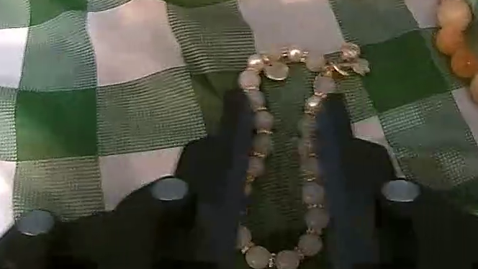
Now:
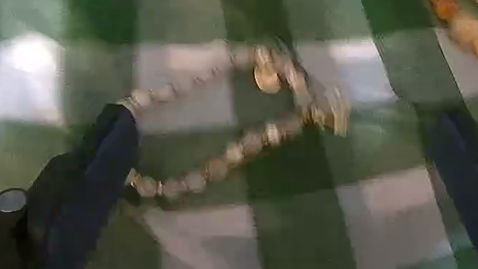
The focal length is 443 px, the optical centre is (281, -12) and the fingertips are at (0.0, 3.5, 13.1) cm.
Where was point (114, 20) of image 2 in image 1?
[71, 125]
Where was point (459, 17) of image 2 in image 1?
out of view
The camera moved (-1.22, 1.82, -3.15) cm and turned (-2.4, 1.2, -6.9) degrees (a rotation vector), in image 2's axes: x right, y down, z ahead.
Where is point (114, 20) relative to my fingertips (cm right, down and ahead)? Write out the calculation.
In image 1: (71, 125)
Lens distortion: too large to triangulate
Depth ≈ 15.2 cm
Right of the camera ≈ -6.0 cm
Down from the camera ≈ 1.2 cm
From the fingertips = (right, down, depth) - fingertips = (-6.0, 1.2, 15.2) - (0.0, 3.5, 13.1) = (-6.0, -2.3, 2.1) cm
Would closing now pinch that exact spot? no
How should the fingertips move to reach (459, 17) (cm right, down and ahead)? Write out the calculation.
In image 1: out of view, so can't triangulate
Depth ≈ 17.0 cm
Right of the camera ≈ 7.3 cm
Down from the camera ≈ 1.2 cm
From the fingertips = (right, down, depth) - fingertips = (7.3, 1.2, 17.0) - (0.0, 3.5, 13.1) = (7.3, -2.3, 3.9) cm
Would closing now pinch that exact spot? no
